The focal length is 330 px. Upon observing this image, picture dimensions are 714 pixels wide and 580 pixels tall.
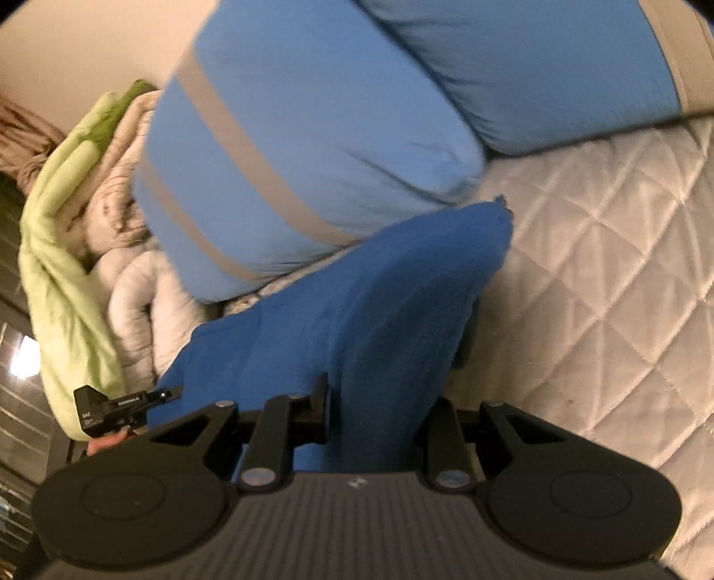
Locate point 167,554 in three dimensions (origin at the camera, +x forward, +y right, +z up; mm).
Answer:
(33, -28, -36)

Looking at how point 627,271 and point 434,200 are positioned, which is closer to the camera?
point 627,271

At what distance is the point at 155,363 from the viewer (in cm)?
56.0

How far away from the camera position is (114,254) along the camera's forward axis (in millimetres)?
562

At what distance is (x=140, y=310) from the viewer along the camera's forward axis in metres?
0.551

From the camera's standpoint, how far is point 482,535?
4.1 centimetres

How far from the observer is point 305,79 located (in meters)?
0.227

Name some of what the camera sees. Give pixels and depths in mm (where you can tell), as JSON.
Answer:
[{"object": "fleece", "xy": [401, 303]}, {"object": "green blanket", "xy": [67, 276]}, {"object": "quilted white bed cover", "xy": [602, 276], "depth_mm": 150}]

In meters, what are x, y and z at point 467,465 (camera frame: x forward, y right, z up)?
(0.061, 0.023, -0.033)

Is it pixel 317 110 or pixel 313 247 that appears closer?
pixel 317 110

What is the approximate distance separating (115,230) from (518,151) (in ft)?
2.275

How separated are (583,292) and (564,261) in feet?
0.081

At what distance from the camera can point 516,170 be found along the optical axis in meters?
0.227

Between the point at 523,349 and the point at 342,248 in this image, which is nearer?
the point at 523,349

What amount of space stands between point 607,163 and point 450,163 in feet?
0.393

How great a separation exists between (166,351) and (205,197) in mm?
329

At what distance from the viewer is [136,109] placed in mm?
592

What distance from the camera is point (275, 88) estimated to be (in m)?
0.242
